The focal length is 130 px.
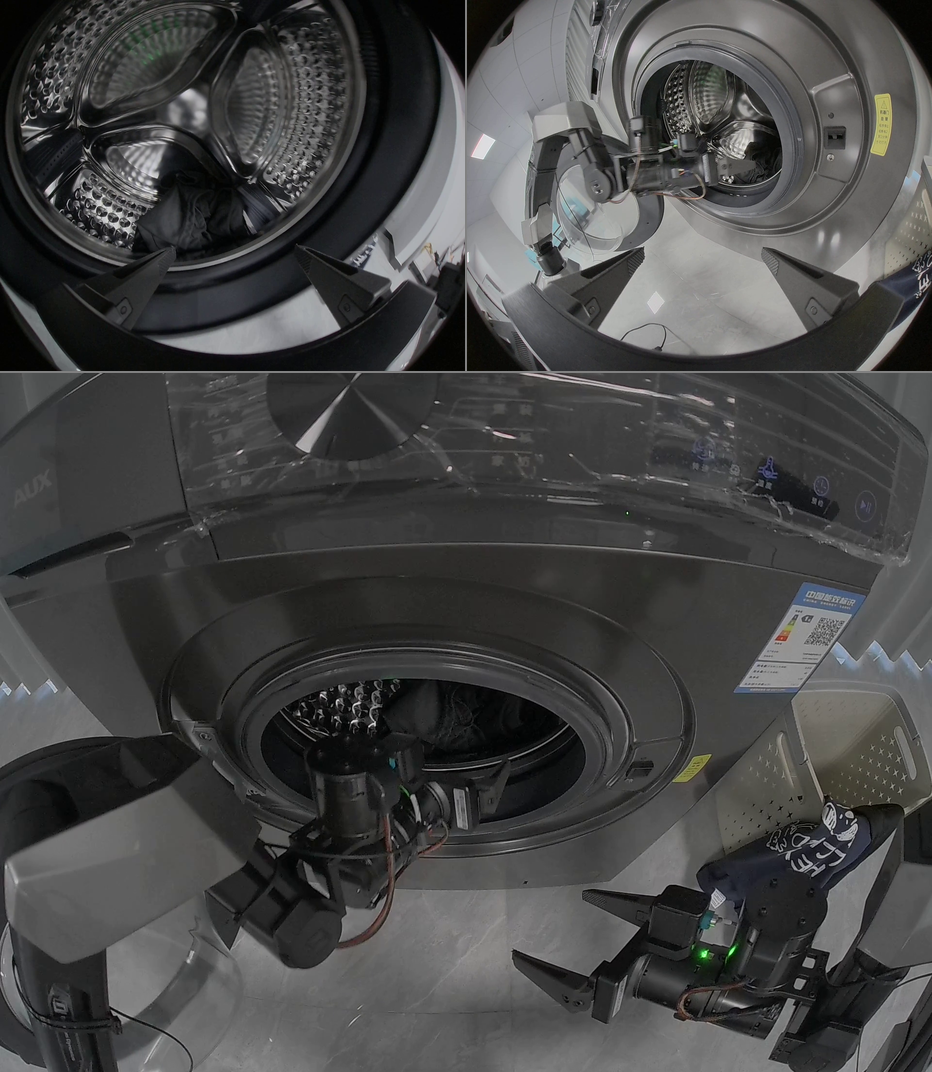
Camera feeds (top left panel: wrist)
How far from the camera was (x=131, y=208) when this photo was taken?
9.57 inches

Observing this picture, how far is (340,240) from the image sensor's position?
0.318 ft

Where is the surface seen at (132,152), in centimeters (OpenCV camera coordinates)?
(-21.5, -7.1, 22.3)

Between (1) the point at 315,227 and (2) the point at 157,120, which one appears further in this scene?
(2) the point at 157,120

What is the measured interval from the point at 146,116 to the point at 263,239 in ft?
0.942

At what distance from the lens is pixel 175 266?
0.123 m

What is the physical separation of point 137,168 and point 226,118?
0.743ft

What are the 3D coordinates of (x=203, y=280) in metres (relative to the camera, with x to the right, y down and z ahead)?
(-0.033, 0.112, 0.123)

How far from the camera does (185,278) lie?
11.7 centimetres

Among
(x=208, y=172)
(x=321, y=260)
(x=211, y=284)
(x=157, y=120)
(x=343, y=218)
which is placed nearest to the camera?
(x=321, y=260)

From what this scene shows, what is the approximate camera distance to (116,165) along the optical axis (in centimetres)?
21.6

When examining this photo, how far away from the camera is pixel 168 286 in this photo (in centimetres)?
10.5

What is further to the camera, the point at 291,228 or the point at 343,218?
the point at 291,228

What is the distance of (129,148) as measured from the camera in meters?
0.217

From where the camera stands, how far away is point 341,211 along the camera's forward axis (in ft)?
0.349

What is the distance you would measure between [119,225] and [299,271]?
0.316 m

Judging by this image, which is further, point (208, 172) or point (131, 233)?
point (208, 172)

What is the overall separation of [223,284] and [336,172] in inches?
7.34

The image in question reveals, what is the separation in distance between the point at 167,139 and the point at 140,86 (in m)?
0.119

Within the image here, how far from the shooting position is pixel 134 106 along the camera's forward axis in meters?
0.171

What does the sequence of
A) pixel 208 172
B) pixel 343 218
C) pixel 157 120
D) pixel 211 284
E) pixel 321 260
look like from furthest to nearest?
pixel 208 172 → pixel 157 120 → pixel 211 284 → pixel 343 218 → pixel 321 260

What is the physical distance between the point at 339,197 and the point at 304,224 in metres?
0.052

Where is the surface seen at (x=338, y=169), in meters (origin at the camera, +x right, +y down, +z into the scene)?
(0.123, -0.018, 0.118)
